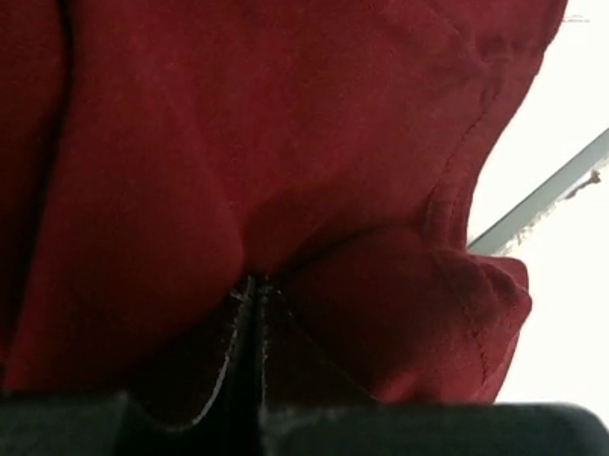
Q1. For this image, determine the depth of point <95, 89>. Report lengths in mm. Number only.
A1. 91

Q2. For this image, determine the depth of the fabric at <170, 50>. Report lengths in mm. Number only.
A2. 100

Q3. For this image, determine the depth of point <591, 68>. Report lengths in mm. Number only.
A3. 193

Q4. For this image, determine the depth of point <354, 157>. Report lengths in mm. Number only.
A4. 138

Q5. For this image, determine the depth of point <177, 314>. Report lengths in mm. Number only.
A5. 113

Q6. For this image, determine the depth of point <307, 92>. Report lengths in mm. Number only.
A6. 119

